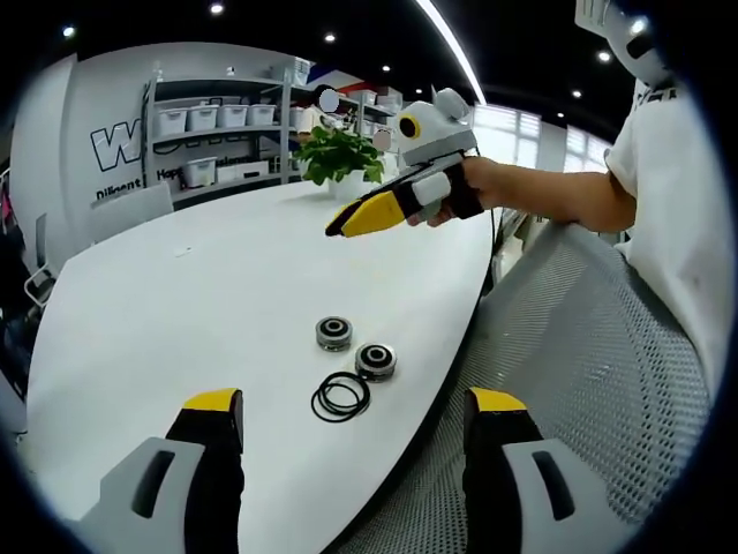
Operator: Identify whichever of the spot at pixel (408, 132) and the potted plant located at (340, 151) lies farther from the camera.
Robot: potted plant located at (340, 151)
Operator: Identify whichever of the spot at pixel (317, 77) and the spot at pixel (488, 346) lies farther from the camera.
Robot: spot at pixel (317, 77)
Operator: Identify whichever of the spot at pixel (251, 272) and the spot at pixel (371, 111) lies farther from the camera.
Robot: spot at pixel (371, 111)
